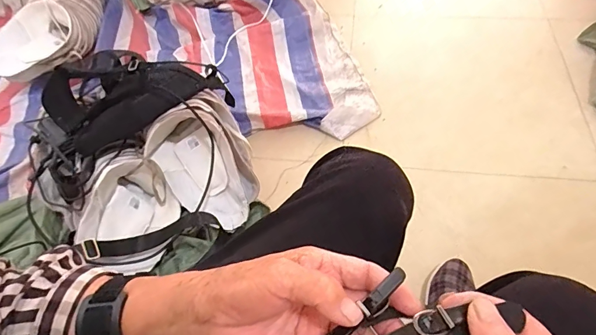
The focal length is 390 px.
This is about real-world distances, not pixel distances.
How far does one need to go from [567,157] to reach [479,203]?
286 millimetres

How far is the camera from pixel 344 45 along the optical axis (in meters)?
1.200

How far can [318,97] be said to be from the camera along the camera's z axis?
1.081m

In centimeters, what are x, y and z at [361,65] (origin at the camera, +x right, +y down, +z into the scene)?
(18.7, -30.3, 114.6)

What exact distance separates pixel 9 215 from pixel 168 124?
17.63 inches

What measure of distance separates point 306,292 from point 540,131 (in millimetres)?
985

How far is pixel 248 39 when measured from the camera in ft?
3.986

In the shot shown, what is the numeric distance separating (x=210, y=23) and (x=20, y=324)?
1131 mm

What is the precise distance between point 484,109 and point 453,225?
14.57 inches

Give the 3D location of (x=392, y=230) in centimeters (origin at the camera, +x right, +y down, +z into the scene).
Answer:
(9.8, 6.5, 40.2)

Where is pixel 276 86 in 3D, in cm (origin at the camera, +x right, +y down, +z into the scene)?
(-6.0, -22.8, 109.3)

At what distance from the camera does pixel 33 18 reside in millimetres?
1191

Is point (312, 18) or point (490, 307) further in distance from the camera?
point (312, 18)

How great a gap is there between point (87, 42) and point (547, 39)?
1402 millimetres

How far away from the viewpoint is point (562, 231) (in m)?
0.807

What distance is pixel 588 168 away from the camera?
0.916 metres

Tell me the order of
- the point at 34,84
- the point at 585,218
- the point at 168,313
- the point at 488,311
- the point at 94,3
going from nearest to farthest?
the point at 488,311 < the point at 168,313 < the point at 585,218 < the point at 34,84 < the point at 94,3

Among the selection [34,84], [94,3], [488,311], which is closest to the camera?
[488,311]

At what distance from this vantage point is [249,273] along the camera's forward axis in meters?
0.236

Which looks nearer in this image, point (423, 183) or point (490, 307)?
point (490, 307)

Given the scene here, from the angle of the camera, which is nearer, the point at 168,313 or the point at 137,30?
the point at 168,313

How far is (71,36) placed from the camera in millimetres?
1166

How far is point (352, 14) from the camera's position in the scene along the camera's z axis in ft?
4.267
